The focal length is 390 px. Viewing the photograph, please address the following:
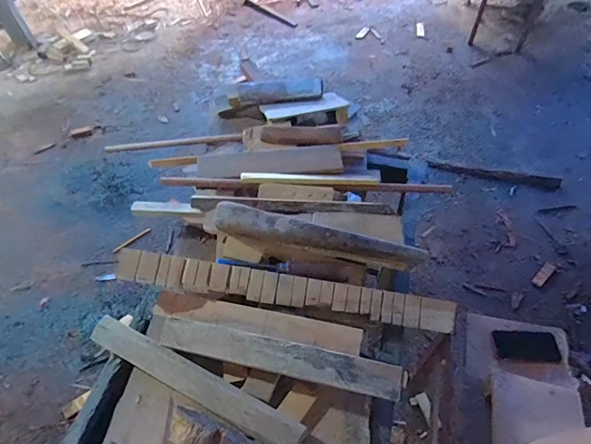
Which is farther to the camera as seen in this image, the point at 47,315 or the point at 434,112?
the point at 434,112

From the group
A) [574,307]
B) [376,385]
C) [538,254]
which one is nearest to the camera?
[376,385]

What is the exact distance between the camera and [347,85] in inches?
97.94

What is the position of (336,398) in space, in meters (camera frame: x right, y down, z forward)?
(0.069, 0.294, 0.654)

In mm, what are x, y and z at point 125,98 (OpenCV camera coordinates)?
(-1021, -739, 2345)

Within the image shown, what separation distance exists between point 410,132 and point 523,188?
624 millimetres

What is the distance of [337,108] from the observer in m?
1.06

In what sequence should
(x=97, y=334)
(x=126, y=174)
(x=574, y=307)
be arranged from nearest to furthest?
1. (x=97, y=334)
2. (x=574, y=307)
3. (x=126, y=174)

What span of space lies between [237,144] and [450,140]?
4.749 ft

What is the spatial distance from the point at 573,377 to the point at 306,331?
66.6 centimetres

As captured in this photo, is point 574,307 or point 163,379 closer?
point 163,379

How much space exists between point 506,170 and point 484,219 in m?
0.33

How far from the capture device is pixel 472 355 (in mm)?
898

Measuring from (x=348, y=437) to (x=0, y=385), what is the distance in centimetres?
129.7

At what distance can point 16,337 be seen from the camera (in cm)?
142.3

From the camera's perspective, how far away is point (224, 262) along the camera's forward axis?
74.9cm

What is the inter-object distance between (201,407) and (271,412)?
116mm

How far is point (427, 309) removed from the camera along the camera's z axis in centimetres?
72.2

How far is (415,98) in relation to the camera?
2.41m

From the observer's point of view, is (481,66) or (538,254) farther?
(481,66)

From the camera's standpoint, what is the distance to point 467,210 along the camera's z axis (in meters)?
1.77

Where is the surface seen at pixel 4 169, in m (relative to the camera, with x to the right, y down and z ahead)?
(-1.492, -0.269, 2.001)

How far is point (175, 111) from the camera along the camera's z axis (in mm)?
2255
